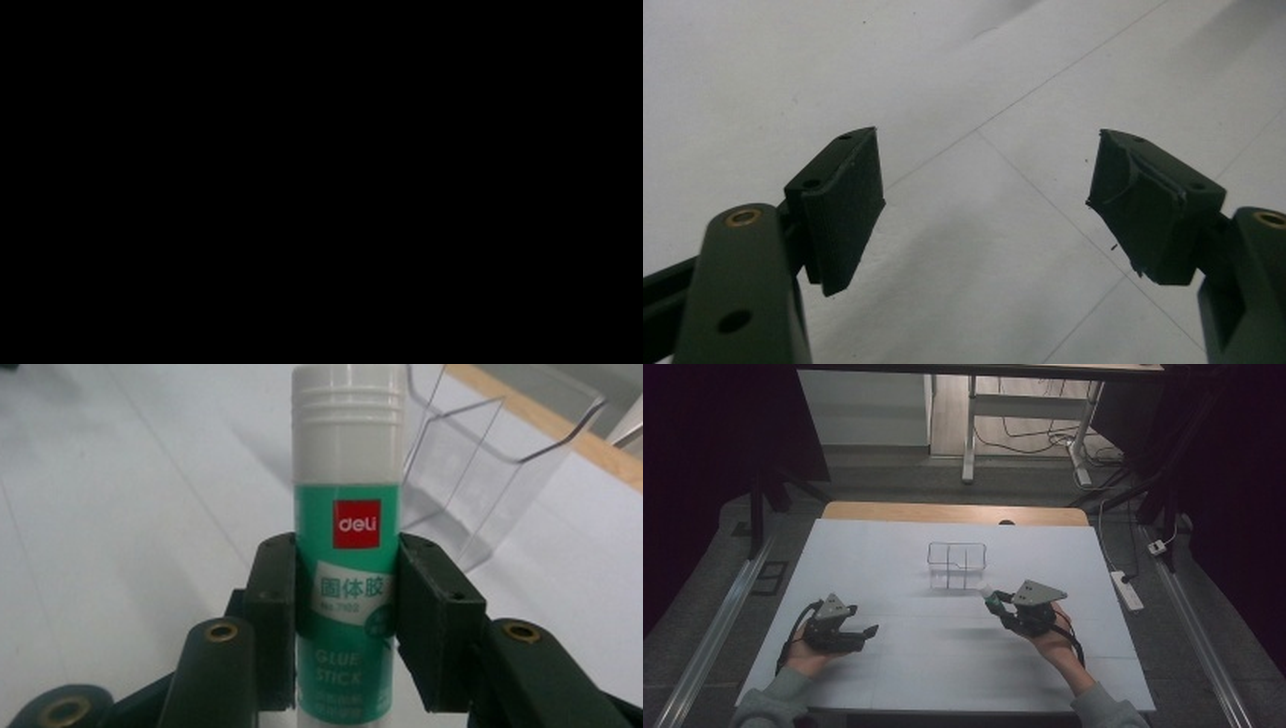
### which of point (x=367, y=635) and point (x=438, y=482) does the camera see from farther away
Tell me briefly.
The farther one is point (x=438, y=482).

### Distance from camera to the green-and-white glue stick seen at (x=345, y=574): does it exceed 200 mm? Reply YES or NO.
NO.

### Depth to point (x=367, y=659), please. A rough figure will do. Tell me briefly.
About 86 mm from the camera.

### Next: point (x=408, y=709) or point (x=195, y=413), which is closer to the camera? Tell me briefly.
point (x=408, y=709)

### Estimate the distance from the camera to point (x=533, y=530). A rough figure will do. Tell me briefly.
The camera is 269 mm from point (x=533, y=530).

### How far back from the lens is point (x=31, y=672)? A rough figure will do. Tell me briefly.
Depth: 159 mm.

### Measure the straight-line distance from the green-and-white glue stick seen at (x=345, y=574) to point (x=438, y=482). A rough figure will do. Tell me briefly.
129 mm or so.

